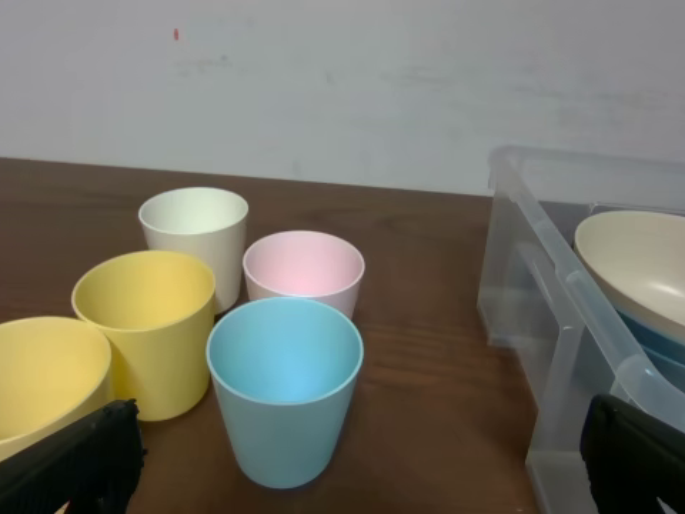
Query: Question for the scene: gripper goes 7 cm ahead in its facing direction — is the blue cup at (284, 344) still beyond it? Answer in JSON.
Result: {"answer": true}
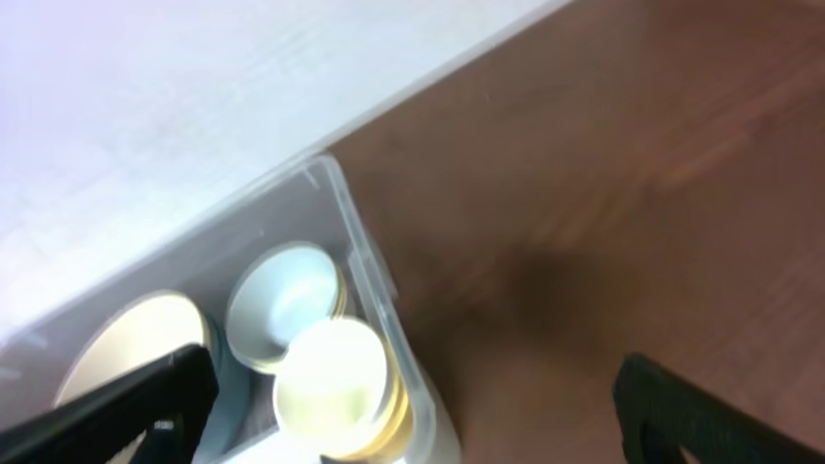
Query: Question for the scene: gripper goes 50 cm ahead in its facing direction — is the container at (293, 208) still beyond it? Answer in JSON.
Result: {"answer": false}
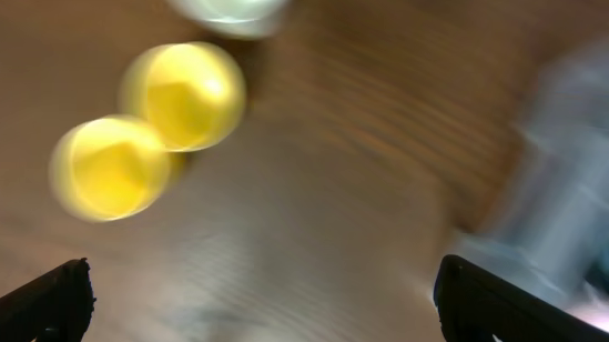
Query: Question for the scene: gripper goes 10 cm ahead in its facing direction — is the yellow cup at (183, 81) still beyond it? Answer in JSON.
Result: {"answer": true}
